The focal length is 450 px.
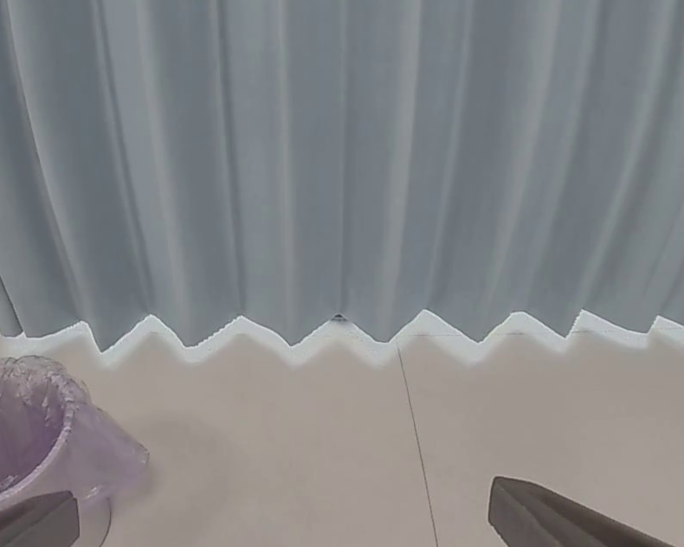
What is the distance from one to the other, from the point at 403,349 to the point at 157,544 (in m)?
0.57

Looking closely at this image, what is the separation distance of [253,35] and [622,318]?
940 mm

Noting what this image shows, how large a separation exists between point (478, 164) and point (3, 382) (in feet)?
2.61

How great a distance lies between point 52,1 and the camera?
527 mm

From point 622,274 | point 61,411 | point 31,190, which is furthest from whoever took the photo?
point 622,274

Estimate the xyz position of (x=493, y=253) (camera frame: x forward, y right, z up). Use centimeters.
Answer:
(79.9, 27.4, 3.7)

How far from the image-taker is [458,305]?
88.1cm

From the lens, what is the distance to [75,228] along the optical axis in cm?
69.8

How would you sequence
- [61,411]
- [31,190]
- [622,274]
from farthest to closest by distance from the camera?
[622,274] > [31,190] > [61,411]

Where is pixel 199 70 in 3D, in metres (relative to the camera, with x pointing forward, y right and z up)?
(0.654, -0.221, 0.325)

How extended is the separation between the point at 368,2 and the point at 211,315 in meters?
0.63

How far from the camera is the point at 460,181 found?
77.5 centimetres

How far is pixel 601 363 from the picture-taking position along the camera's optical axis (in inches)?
33.90

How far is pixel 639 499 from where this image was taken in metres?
0.61

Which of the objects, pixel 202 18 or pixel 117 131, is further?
pixel 117 131

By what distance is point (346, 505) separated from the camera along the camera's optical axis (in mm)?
619

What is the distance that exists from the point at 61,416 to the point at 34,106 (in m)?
0.47

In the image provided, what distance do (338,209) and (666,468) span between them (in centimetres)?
74.0

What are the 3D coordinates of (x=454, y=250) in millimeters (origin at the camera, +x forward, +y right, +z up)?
(841, 211, 44)

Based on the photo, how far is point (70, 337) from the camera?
2.884ft

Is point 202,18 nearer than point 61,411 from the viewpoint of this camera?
No

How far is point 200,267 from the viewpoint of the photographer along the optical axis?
79.8 cm

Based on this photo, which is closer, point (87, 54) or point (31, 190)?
point (87, 54)
